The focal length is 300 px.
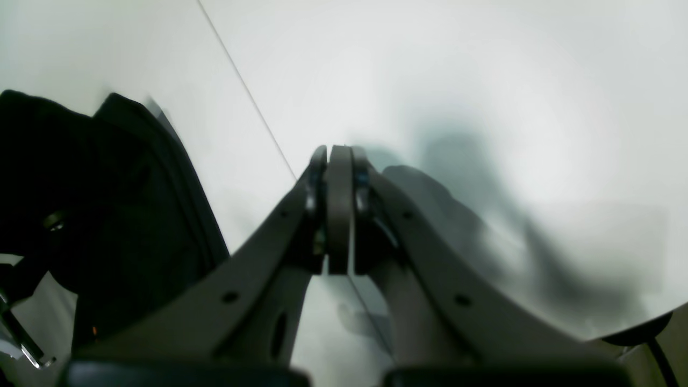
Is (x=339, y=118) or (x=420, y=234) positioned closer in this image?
(x=420, y=234)

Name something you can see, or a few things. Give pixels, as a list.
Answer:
- T-shirt (107, 204)

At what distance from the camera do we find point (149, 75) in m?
0.201

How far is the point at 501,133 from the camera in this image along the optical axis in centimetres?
12.4

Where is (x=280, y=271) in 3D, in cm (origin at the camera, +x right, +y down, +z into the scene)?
(-1.4, 1.8, 6.7)

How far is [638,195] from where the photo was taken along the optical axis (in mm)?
110

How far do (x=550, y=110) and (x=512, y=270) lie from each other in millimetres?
69

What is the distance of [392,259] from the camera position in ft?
0.260

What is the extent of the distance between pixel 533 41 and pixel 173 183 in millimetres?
219

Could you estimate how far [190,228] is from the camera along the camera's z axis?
206mm

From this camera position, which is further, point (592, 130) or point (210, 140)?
point (210, 140)

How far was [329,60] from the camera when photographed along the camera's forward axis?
5.85 inches

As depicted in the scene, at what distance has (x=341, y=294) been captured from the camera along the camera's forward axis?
0.169 m

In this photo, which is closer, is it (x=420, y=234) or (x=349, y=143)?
(x=420, y=234)

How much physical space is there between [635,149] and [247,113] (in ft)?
0.594

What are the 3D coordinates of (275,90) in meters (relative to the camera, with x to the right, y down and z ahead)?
(-0.039, -0.057, 0.164)

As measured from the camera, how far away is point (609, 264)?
0.383 ft

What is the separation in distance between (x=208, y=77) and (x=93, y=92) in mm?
124
